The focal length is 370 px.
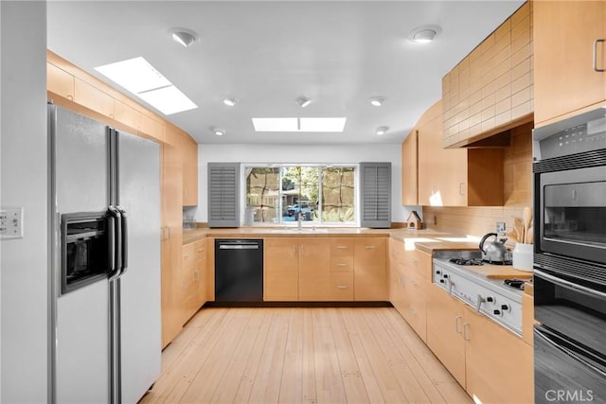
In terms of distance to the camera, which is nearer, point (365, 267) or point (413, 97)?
point (413, 97)

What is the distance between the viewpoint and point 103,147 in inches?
73.5

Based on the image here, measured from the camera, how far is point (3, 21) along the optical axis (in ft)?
3.98

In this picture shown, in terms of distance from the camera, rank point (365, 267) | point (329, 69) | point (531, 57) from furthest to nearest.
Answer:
point (365, 267) → point (329, 69) → point (531, 57)

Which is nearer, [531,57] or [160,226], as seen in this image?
[531,57]

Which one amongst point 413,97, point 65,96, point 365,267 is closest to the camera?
point 65,96

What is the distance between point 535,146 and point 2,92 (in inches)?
77.9

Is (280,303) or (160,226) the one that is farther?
(280,303)

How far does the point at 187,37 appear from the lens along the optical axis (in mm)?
2340

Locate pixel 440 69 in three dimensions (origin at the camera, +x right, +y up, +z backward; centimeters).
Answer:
(108, 104, -290)

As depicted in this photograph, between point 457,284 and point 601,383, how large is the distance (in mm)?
1267

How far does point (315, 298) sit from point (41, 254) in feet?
11.2

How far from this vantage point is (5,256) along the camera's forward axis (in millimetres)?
1199

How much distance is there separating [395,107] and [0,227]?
3447 mm

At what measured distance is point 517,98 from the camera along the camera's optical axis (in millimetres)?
2033

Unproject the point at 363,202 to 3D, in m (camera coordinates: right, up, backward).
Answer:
(0.82, 0.00, -5.03)

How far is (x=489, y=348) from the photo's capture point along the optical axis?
202 cm

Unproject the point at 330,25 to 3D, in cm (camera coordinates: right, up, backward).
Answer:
(17, 109, -226)

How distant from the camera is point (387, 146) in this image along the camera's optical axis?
16.9 ft

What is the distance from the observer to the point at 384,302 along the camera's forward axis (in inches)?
177

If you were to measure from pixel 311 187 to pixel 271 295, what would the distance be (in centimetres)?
168

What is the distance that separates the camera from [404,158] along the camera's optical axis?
4.96 metres

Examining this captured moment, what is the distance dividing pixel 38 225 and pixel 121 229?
23.1 inches
